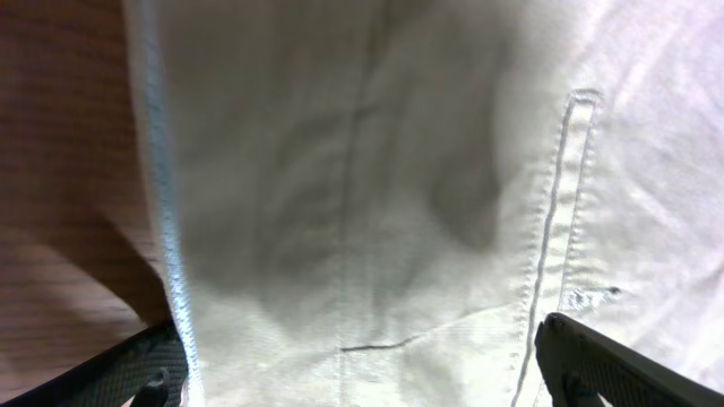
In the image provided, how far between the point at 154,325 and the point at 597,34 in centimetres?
14.6

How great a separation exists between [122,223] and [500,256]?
0.105 meters

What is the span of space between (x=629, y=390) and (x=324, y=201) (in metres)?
0.072

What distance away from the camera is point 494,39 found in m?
0.095

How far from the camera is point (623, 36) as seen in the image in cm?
11.2

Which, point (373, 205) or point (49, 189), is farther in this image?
point (373, 205)

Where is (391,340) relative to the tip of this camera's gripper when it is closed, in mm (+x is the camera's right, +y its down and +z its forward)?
(9, 8, 17)

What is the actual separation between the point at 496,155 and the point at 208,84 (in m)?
0.077

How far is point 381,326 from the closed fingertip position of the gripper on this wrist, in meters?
0.015

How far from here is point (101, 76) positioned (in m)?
0.072

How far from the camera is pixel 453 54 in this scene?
0.309ft

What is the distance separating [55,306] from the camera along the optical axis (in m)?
0.081

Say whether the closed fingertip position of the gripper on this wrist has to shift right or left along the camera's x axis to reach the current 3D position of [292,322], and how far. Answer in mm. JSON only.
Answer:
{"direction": "left", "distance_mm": 18}

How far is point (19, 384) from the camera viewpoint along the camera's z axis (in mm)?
83

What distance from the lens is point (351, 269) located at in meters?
0.101

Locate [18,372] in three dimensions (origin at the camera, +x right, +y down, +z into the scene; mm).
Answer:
(-78, 38, 82)

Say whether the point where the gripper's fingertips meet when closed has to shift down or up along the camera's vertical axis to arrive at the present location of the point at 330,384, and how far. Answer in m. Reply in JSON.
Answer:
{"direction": "down", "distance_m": 0.021}

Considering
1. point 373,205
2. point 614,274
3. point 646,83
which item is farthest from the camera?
point 614,274

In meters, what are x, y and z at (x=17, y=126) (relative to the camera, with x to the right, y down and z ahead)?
(-0.066, -0.015, 0.069)

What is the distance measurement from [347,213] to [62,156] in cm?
6.2

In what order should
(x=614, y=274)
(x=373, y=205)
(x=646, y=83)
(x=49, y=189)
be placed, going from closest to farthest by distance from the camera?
(x=49, y=189)
(x=373, y=205)
(x=646, y=83)
(x=614, y=274)

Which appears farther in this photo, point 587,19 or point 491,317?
point 491,317

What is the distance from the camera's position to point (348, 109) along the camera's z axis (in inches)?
3.49

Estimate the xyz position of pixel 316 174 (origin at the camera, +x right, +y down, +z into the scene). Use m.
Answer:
(-0.012, -0.007, 0.090)

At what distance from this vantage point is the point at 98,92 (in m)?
0.072

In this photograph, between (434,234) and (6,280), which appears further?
(434,234)

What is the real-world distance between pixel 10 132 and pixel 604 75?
0.494 feet
